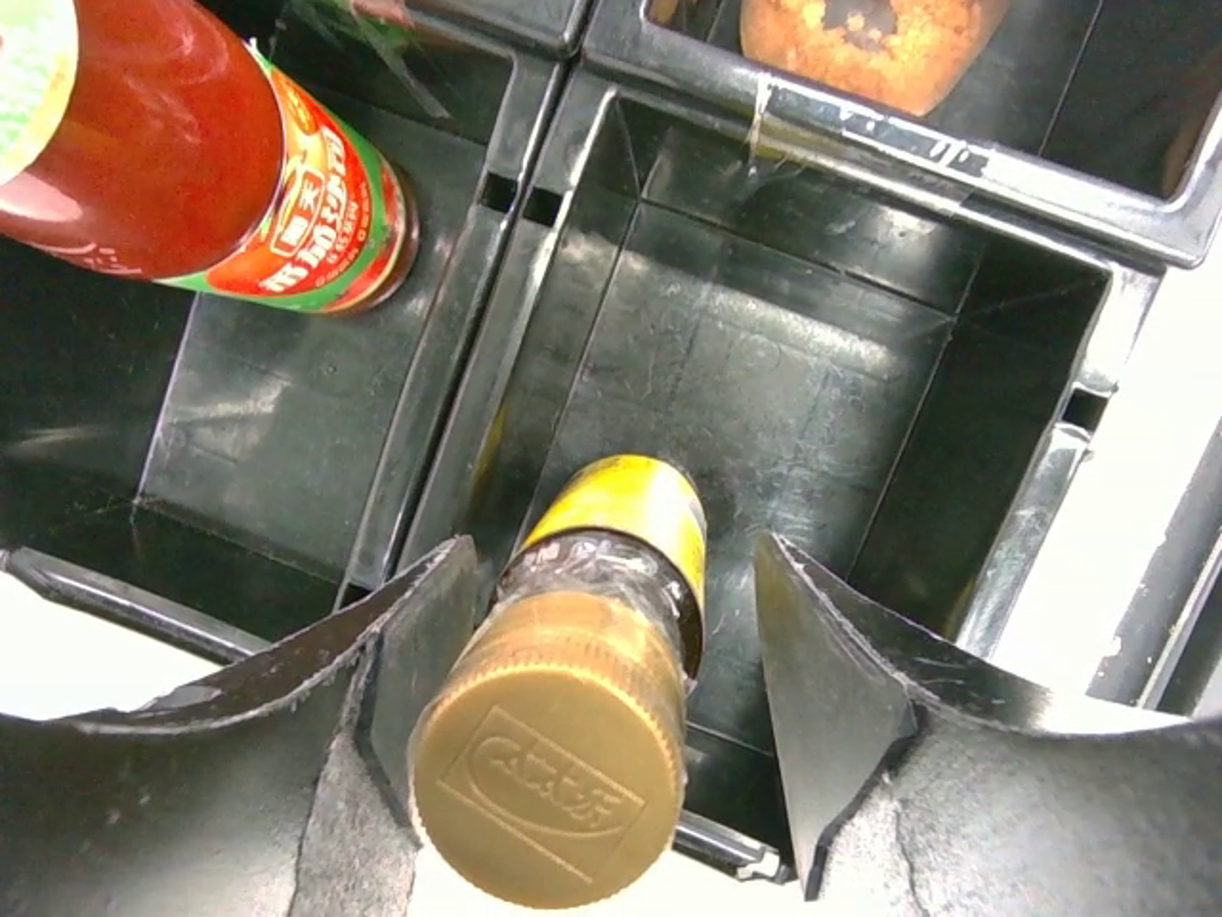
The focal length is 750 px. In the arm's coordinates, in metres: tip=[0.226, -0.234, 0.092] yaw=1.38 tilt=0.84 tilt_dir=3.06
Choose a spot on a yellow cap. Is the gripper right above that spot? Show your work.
Yellow cap: pixel (548, 744)
Going straight down, the gripper lands at: (613, 554)
Gap right in the image ≈ 0.003 m
Gap up in the image ≈ -0.007 m
Image right, in the arm's axes = (cos(yaw), sin(yaw)) = (cos(1.38), sin(1.38)) = (0.190, 0.982)
Image up, in the arm's axes = (-sin(yaw), cos(yaw)) = (-0.982, 0.190)
Move = gap right × image right + gap up × image up = 0.003 × (0.190, 0.982) + (-0.007) × (-0.982, 0.190) = (0.007, 0.002) m
New position = tip + move = (0.226, -0.234) + (0.007, 0.002) = (0.233, -0.232) m
Length of the move = √(0.007² + 0.002²) = 0.007 m
Lined up (within 0.02 m)? 0.007 < 0.02, so yes
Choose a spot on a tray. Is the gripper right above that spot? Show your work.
Tray: pixel (875, 377)
Going straight down, the gripper lands at: (613, 554)
Gap right in the image ≈ 0.067 m
Gap up in the image ≈ 0.039 m
Image right, in the arm's axes = (cos(yaw), sin(yaw)) = (cos(1.38), sin(1.38)) = (0.190, 0.982)
Image up, in the arm's axes = (-sin(yaw), cos(yaw)) = (-0.982, 0.190)
Move = gap right × image right + gap up × image up = 0.067 × (0.190, 0.982) + 0.039 × (-0.982, 0.190) = (-0.026, 0.073) m
New position = tip + move = (0.226, -0.234) + (-0.026, 0.073) = (0.200, -0.161) m
Length of the move = √((-0.026)² + 0.073²) = 0.077 m
Lined up (within 0.02 m)? 0.077 ≥ 0.02, so no
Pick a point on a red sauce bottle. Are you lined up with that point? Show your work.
Red sauce bottle: pixel (167, 161)
Going straight down, the gripper lands at: (613, 554)
Gap right in the image ≈ -0.069 m
Gap up in the image ≈ 0.069 m
Image right, in the arm's axes = (cos(yaw), sin(yaw)) = (cos(1.38), sin(1.38)) = (0.190, 0.982)
Image up, in the arm's axes = (-sin(yaw), cos(yaw)) = (-0.982, 0.190)
Move = gap right × image right + gap up × image up = -0.069 × (0.190, 0.982) + 0.069 × (-0.982, 0.190) = (-0.081, -0.055) m
New position = tip + move = (0.226, -0.234) + (-0.081, -0.055) = (0.145, -0.289) m
Length of the move = √((-0.081)² + (-0.055)²) = 0.098 m
Lined up (within 0.02 m)? 0.098 ≥ 0.02, so no
